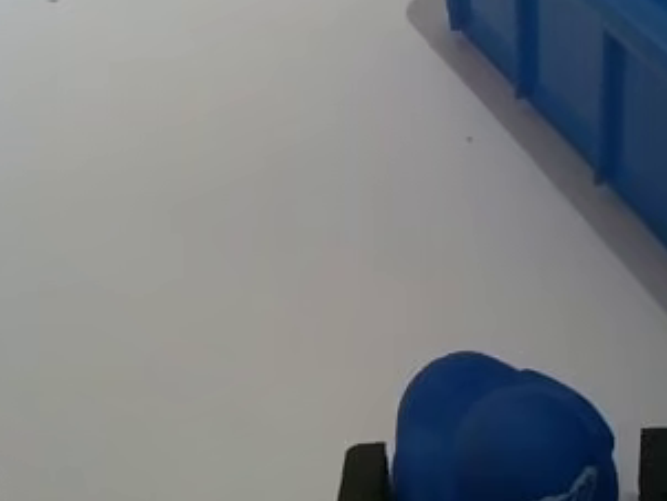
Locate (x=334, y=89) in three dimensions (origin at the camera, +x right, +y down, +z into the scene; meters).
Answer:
(0.001, -0.052, 0.282)

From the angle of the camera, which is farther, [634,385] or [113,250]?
[113,250]

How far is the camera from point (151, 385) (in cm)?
21.5

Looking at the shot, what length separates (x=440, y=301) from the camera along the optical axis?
0.22 meters

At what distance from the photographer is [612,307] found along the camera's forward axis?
20.9 centimetres

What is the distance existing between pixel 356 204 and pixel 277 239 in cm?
2.4

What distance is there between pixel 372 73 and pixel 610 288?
4.47 inches

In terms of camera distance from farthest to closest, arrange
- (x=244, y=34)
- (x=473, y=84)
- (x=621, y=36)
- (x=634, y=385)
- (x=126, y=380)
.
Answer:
(x=244, y=34) > (x=473, y=84) > (x=126, y=380) > (x=634, y=385) > (x=621, y=36)

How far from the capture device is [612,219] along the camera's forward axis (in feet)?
0.75

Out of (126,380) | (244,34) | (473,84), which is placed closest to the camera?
(126,380)

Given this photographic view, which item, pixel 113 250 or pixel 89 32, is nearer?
pixel 113 250

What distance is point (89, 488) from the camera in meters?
0.20

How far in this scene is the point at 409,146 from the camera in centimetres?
25.8

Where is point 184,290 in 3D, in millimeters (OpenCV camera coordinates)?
(-37, 10, 234)

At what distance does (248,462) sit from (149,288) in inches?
2.41

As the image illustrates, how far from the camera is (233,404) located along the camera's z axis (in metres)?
0.21

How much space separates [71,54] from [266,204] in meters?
0.11

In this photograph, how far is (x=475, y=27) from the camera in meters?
0.28

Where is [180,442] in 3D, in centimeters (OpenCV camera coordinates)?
(-3.3, 4.2, 20.3)

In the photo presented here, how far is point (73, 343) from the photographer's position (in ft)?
0.75

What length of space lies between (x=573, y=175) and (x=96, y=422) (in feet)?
0.45

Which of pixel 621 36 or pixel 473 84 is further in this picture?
pixel 473 84

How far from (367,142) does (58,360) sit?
103mm
